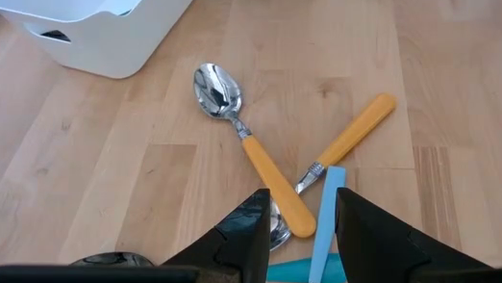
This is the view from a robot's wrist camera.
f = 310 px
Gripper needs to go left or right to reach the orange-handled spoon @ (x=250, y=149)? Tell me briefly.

That's left.

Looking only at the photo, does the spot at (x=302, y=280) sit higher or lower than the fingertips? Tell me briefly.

In the photo, the spot at (x=302, y=280) appears lower than the fingertips.

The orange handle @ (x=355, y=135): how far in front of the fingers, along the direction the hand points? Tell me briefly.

I'd say 15.3 cm.

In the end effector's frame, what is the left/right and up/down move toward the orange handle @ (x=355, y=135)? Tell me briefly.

The gripper should go 6.0 cm right and 2.0 cm down.

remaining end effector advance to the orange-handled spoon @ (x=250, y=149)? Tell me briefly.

About 14.9 cm.

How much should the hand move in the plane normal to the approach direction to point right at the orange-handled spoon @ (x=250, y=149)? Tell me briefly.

Move the gripper 2.8 cm left and 3.2 cm down.

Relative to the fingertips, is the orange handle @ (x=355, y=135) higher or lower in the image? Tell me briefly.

In the image, the orange handle @ (x=355, y=135) appears higher than the fingertips.

